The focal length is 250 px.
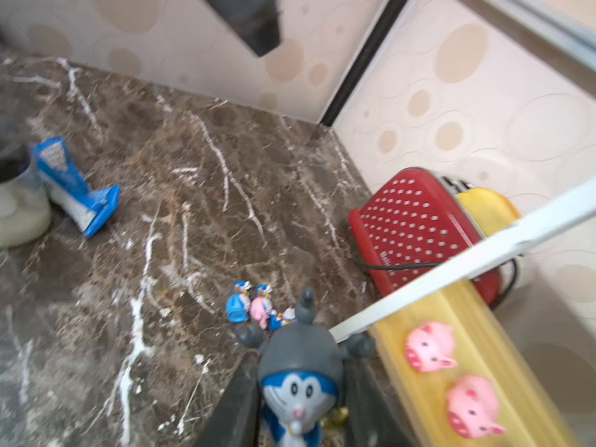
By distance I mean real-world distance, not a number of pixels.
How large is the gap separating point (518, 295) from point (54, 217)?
732 mm

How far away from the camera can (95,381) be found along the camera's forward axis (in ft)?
0.768

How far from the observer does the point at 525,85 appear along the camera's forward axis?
440 mm

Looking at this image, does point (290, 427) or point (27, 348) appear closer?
point (290, 427)

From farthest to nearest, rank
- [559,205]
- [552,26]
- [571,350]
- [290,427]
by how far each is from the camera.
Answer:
[571,350], [552,26], [559,205], [290,427]

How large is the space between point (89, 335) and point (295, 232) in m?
0.303

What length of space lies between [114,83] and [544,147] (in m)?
0.766

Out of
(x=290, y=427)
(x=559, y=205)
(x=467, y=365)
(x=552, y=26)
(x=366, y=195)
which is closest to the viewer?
(x=290, y=427)

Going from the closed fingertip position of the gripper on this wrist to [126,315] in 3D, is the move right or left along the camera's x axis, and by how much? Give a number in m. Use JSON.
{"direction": "left", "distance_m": 0.187}

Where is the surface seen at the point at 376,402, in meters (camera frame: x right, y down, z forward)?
(0.021, 0.045, 0.067)

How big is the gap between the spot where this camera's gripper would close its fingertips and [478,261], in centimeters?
11.9

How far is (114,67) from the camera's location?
1.700ft

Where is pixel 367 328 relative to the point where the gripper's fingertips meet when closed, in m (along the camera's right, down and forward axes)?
(0.060, 0.038, 0.128)

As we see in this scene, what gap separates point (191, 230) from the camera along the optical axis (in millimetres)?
363

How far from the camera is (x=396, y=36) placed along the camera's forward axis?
636 millimetres

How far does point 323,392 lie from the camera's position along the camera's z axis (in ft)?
0.247

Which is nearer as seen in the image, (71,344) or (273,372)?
(273,372)

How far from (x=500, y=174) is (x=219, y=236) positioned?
1.751ft

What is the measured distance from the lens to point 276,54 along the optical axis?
619 millimetres

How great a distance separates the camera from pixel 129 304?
279 mm

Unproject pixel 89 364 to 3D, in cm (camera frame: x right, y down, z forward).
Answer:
(-19.5, 12.3, 23.8)

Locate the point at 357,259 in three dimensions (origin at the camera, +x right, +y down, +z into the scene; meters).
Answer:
(0.119, 0.066, 0.498)

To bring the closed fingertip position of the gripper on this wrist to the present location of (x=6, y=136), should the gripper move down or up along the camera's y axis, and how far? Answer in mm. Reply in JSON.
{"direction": "up", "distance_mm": 116}

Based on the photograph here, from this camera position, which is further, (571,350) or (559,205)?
(571,350)

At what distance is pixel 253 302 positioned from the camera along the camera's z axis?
323 mm

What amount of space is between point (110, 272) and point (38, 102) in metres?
0.275

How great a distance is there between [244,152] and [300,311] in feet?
1.541
